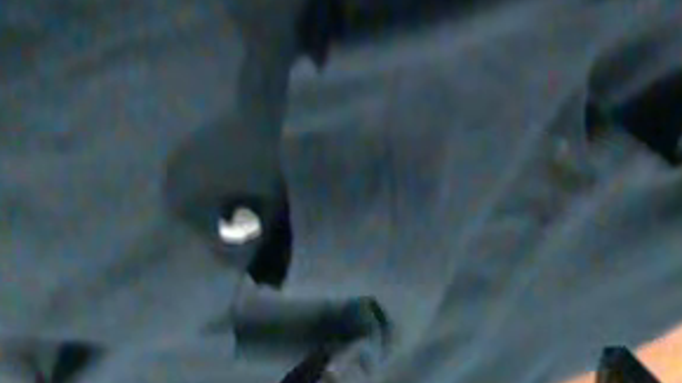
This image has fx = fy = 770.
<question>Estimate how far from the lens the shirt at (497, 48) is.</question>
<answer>roughly 144 mm</answer>
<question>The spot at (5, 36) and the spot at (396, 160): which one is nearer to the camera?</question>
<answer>the spot at (5, 36)</answer>
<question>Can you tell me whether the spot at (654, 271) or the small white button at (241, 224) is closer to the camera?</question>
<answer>the small white button at (241, 224)</answer>
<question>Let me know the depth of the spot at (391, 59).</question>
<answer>roughly 131 mm</answer>
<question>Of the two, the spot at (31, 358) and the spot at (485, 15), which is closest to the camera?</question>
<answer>the spot at (485, 15)</answer>
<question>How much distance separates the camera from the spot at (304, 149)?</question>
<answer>roughly 146 mm</answer>
